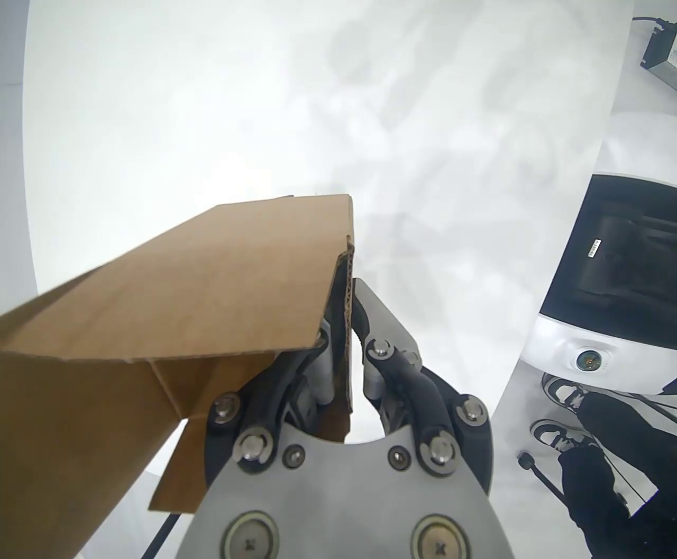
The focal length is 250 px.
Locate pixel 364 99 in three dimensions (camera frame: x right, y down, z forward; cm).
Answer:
(1.6, -15.4, 21.2)

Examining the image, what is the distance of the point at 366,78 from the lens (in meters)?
0.21

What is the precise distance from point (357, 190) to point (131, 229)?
24.7cm

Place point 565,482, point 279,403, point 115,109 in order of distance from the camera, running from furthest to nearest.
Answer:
1. point 565,482
2. point 115,109
3. point 279,403

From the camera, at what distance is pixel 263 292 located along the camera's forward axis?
0.06 m

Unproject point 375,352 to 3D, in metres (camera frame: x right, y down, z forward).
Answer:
(0.010, 0.025, 0.086)

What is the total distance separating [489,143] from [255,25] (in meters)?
0.23

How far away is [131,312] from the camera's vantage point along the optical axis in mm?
57

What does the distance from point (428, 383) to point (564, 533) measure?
5.643 feet

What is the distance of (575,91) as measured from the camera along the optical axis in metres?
0.19

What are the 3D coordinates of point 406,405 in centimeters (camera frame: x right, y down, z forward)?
(1.7, 3.6, 7.1)

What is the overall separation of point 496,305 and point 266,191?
0.824ft

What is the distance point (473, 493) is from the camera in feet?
0.17

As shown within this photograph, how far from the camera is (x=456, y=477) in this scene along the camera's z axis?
0.05m

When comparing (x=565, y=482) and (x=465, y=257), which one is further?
(x=565, y=482)

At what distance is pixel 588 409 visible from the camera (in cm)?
68.9

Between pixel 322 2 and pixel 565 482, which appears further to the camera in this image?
pixel 565 482

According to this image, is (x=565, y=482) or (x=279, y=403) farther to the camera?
(x=565, y=482)

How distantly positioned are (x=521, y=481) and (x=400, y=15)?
1408 millimetres

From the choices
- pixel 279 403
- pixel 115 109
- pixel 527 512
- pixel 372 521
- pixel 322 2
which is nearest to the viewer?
pixel 372 521

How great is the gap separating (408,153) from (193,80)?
20.8cm

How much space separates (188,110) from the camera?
0.23m

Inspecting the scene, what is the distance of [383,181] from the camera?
0.23 metres
